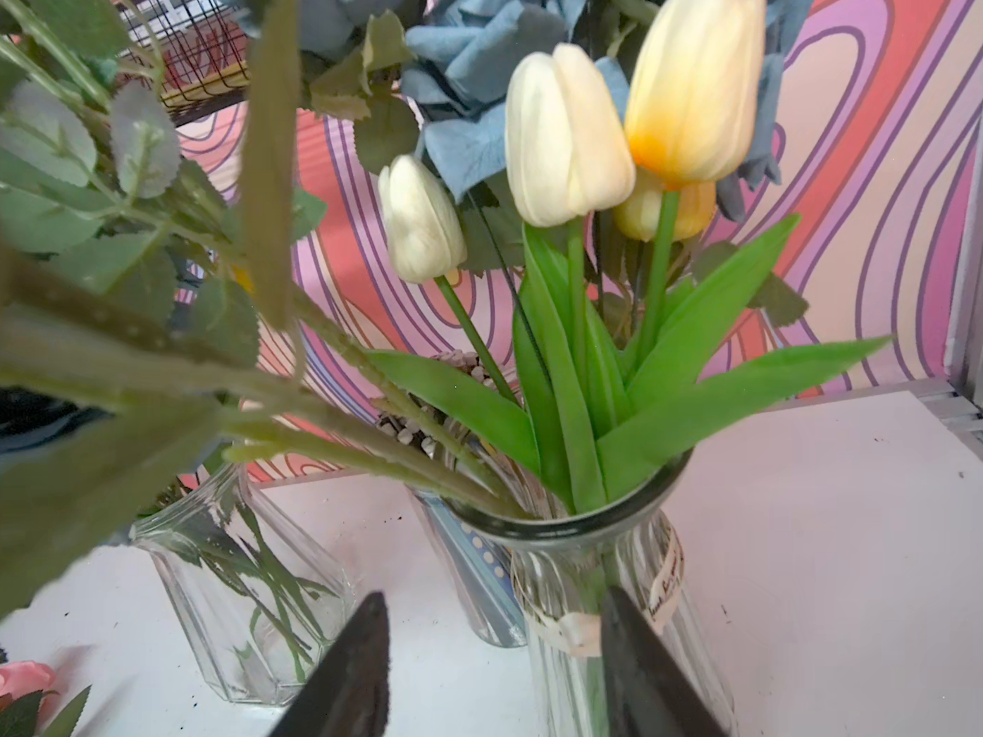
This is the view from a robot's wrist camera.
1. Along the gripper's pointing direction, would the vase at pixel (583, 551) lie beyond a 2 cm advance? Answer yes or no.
yes
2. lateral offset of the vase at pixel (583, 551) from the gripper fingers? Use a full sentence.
The side-to-side move that centers the gripper on the vase at pixel (583, 551) is 2.6 cm right.
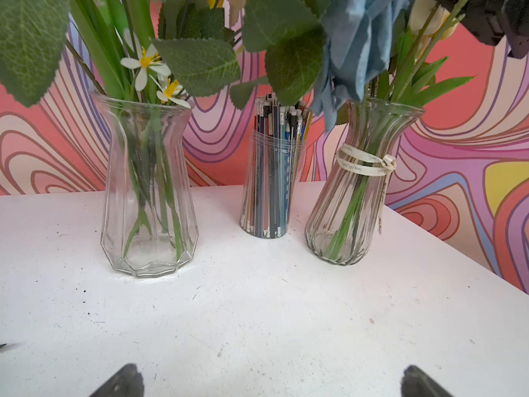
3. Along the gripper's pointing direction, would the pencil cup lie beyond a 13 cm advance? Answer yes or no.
yes
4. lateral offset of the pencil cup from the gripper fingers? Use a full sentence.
The side-to-side move that centers the gripper on the pencil cup is 0.8 cm right.
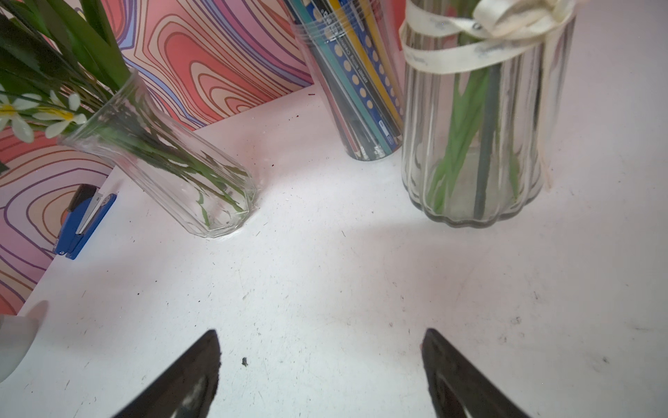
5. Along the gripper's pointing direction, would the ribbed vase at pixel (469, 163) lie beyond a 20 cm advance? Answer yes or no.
no
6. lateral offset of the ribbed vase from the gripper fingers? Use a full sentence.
The side-to-side move that centers the gripper on the ribbed vase is 9.4 cm right.
